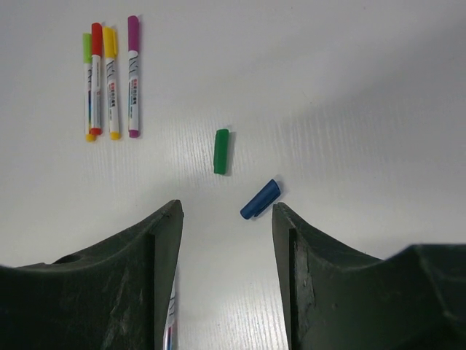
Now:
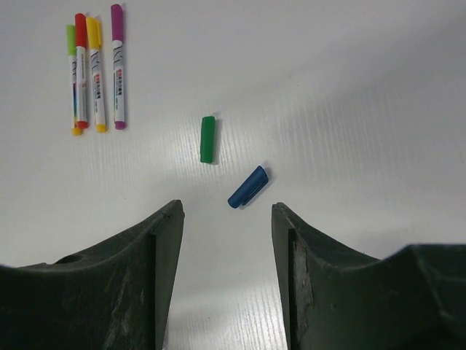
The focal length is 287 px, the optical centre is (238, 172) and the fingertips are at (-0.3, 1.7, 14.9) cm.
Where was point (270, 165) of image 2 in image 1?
[282, 178]
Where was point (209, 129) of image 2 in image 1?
[223, 142]
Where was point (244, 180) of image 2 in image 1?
[256, 192]
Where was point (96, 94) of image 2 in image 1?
[111, 102]
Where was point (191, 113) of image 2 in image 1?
[205, 124]
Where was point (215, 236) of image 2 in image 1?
[225, 245]
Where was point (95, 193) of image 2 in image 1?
[106, 199]
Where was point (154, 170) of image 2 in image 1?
[167, 179]
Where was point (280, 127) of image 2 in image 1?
[293, 142]
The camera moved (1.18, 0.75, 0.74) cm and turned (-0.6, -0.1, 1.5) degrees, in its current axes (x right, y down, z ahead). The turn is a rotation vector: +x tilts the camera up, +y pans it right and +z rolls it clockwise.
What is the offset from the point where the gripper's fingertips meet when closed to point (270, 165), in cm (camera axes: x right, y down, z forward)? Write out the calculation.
Same point in image 1: (282, 178)
Lens distortion: small
Corrected for the turn = (282, 178) rotated by (0.6, 0.1, -1.5) degrees = (283, 174)
Disparity in x = 283 - 270 = 13 px
Pixels from centre = 283 - 238 = 45 px
Depth = (focal length * move right - pixels from centre * move ahead) / disparity = (287 * 1.18 - 45 * 0.74) / 13 = (338.66 - 33.3) / 13 = 305.36 / 13 = 23.5 cm
Right of the camera = (x - centre x) * depth / focal length = (270 - 238) * 23.5 / 287 = 2.6 cm
Down from the camera = (y - centre y) * depth / focal length = (165 - 172) * 23.5 / 287 = -0.6 cm
Offset = (right, down, depth) - fingertips = (2.6, -0.6, 23.5) - (-0.3, 1.7, 14.9) = (2.9, -2.3, 8.6) cm
Between the fingers? no
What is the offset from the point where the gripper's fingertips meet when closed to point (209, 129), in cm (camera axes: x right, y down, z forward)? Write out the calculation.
Same point in image 1: (223, 142)
Lens distortion: small
Corrected for the turn = (223, 142) rotated by (0.6, 0.1, -1.5) degrees = (223, 139)
Disparity in x = 223 - 209 = 14 px
Pixels from centre = 223 - 238 = -15 px
Depth = (focal length * move right - pixels from centre * move ahead) / disparity = (287 * 1.18 - (-15) * 0.74) / 14 = (338.66 - (-11.1)) / 14 = 349.76 / 14 = 25.0 cm
Right of the camera = (x - centre x) * depth / focal length = (209 - 238) * 25.0 / 287 = -2.5 cm
Down from the camera = (y - centre y) * depth / focal length = (129 - 172) * 25.0 / 287 = -3.7 cm
Offset = (right, down, depth) - fingertips = (-2.5, -3.7, 25.0) - (-0.3, 1.7, 14.9) = (-2.2, -5.4, 10.1) cm
Between the fingers? no
